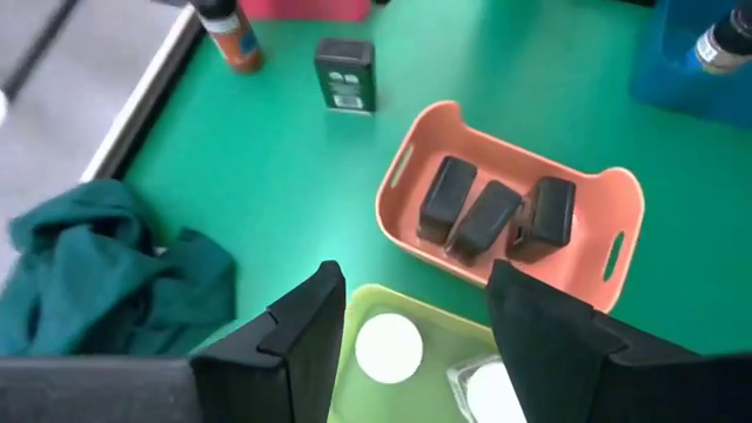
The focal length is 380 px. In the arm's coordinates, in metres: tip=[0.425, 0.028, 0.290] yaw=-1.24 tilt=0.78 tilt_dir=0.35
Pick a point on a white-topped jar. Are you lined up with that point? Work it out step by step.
White-topped jar: pixel (390, 348)
Going straight down, the gripper lands at: (399, 345)
Offset right in the image ≈ -0.006 m
Offset up in the image ≈ -0.002 m
Image right, in the arm's axes = (cos(yaw), sin(yaw)) = (cos(-1.24), sin(-1.24)) = (0.325, -0.946)
Image up, in the arm's axes = (-sin(yaw), cos(yaw)) = (0.946, 0.325)
Move = offset right × image right + offset up × image up = -0.006 × (0.325, -0.946) + (-0.002) × (0.946, 0.325) = (-0.004, 0.005) m
Target = tip + move = (0.425, 0.028) + (-0.004, 0.005) = (0.421, 0.033) m
Length of the move = √((-0.004)² + 0.005²) = 0.006 m
Lined up (within 0.02 m)? 0.006 < 0.02, so yes
